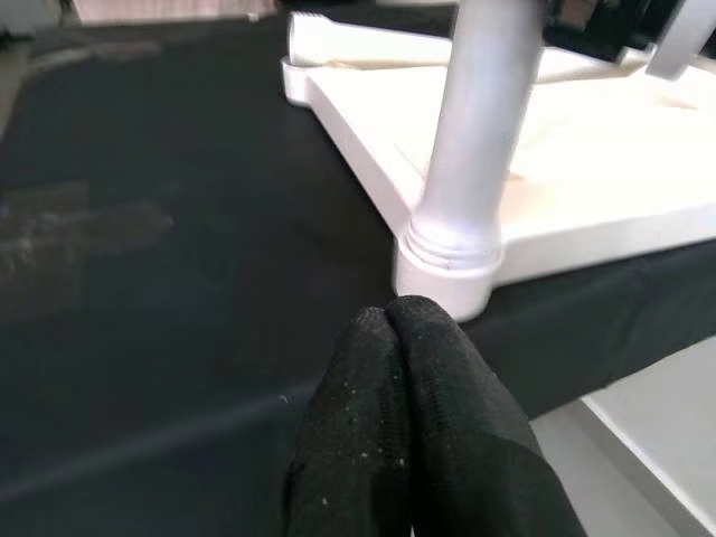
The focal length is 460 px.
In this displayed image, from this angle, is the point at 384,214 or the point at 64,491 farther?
the point at 384,214

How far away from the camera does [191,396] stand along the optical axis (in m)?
0.219

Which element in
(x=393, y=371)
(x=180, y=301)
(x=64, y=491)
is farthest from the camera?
(x=180, y=301)

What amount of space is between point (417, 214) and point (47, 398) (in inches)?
7.79

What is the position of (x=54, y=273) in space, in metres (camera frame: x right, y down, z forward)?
(-0.186, 0.002, 0.277)

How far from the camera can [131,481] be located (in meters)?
0.199

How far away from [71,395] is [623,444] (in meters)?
0.905

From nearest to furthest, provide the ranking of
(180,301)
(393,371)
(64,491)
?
(393,371) → (64,491) → (180,301)

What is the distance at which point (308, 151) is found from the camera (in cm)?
40.0

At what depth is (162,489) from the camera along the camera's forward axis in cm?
20.7

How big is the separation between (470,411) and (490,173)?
15.1cm

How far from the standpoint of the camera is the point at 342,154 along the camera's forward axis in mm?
395

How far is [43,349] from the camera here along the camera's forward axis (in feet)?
0.773

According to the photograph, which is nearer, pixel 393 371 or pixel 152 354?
pixel 393 371

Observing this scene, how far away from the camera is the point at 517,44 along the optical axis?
15.9 cm

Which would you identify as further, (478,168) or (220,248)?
(220,248)

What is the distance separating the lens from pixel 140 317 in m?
0.255

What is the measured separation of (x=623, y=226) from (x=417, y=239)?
0.481 ft

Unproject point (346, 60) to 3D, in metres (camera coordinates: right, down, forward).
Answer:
(-0.014, -0.216, 0.468)

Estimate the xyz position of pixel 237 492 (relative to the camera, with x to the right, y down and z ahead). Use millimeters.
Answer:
(-61, 111, 226)

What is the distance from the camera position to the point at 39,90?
1.645 feet

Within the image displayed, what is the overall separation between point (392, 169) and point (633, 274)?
16.8 cm
